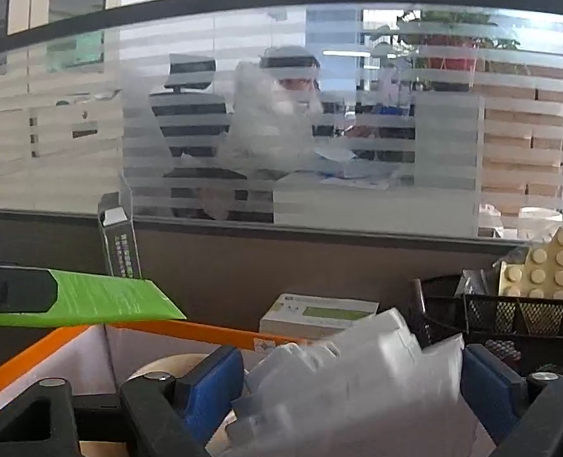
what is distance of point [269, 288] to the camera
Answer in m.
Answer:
0.446 metres
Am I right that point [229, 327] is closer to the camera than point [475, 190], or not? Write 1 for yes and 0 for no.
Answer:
0
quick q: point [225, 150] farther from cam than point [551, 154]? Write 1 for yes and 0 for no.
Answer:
1
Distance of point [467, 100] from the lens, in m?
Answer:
0.356 metres
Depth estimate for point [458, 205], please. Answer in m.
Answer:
0.380 metres
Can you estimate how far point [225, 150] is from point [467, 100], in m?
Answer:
0.216 metres
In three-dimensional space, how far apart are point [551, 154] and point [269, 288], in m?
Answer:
0.277 metres
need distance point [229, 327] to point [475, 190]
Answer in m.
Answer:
0.268 metres
